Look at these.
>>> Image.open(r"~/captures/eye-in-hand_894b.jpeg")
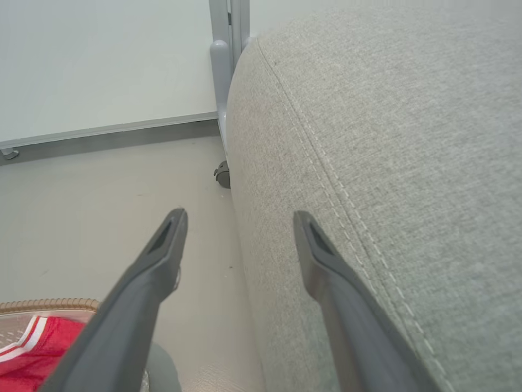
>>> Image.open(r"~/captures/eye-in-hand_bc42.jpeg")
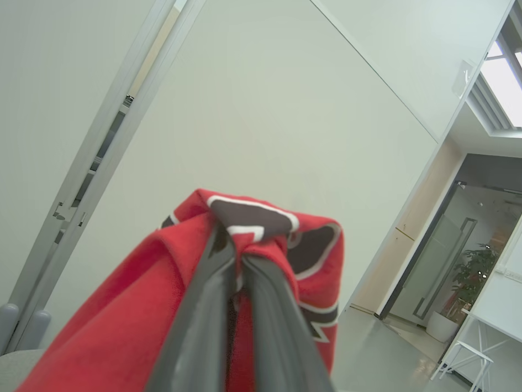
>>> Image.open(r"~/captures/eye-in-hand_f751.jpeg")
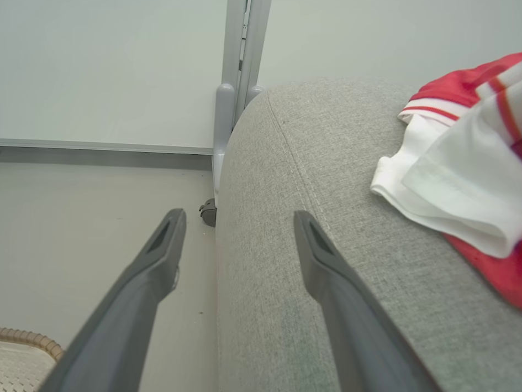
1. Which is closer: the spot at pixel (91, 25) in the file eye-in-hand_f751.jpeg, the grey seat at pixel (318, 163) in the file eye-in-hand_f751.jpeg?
grey seat at pixel (318, 163) in the file eye-in-hand_f751.jpeg
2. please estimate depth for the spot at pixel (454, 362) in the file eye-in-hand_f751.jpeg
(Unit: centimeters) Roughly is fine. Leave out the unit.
10
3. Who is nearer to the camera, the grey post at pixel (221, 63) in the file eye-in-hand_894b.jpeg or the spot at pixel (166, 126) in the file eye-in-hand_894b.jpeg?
grey post at pixel (221, 63) in the file eye-in-hand_894b.jpeg
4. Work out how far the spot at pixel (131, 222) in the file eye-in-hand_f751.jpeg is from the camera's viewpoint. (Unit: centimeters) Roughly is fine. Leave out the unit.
54
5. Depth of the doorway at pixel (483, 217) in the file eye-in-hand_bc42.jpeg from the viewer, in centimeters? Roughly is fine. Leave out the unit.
392
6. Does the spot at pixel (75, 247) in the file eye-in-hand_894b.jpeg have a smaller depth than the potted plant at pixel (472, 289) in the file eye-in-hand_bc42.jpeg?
Yes.
